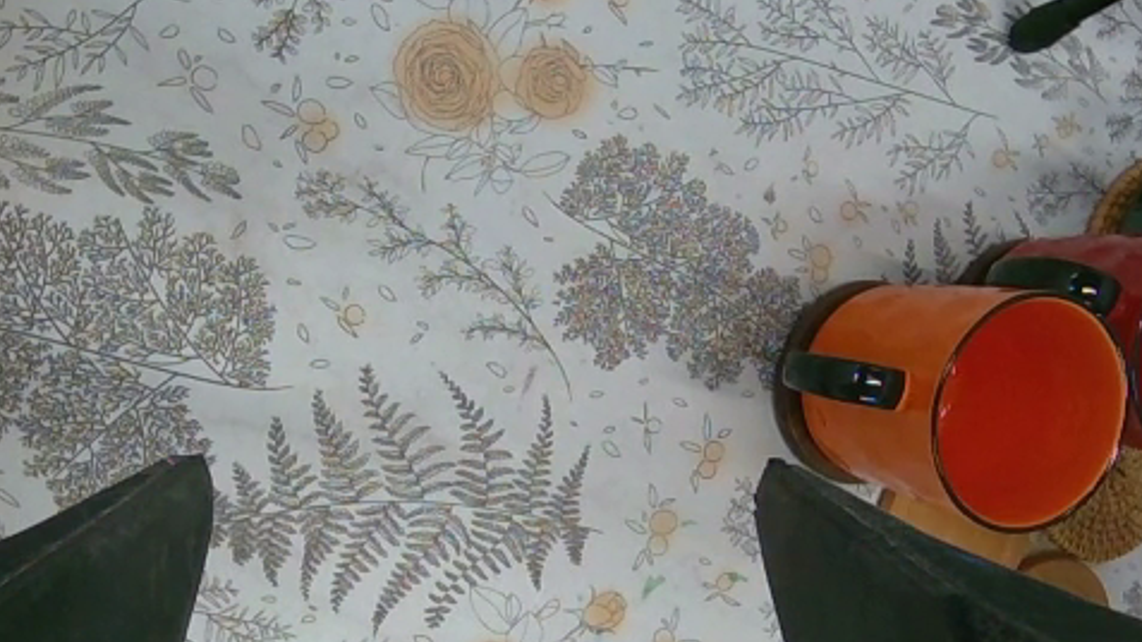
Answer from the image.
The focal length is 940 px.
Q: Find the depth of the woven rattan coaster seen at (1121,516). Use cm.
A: Roughly 47.4 centimeters.
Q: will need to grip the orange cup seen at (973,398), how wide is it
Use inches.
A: Looks like 3.1 inches.
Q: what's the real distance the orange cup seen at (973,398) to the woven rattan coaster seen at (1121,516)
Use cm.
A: Approximately 15.0 centimeters.
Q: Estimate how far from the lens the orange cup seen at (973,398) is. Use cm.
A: Looks like 40.1 centimeters.
